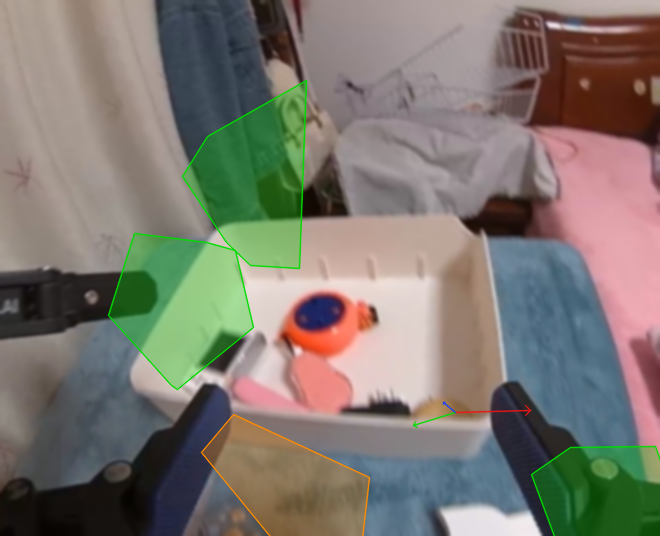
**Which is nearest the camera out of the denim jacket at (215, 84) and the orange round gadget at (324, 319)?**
orange round gadget

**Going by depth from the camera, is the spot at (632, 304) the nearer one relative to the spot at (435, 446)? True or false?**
False.

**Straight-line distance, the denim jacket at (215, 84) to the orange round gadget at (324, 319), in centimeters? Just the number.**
56.9

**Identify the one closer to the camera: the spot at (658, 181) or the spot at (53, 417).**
spot at (53, 417)

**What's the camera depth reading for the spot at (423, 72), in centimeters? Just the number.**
112.1

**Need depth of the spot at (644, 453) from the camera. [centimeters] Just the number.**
33.6

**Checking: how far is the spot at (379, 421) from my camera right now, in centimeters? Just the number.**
24.9

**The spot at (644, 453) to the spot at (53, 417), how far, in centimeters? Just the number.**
74.8

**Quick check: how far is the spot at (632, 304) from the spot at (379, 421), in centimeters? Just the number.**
52.6

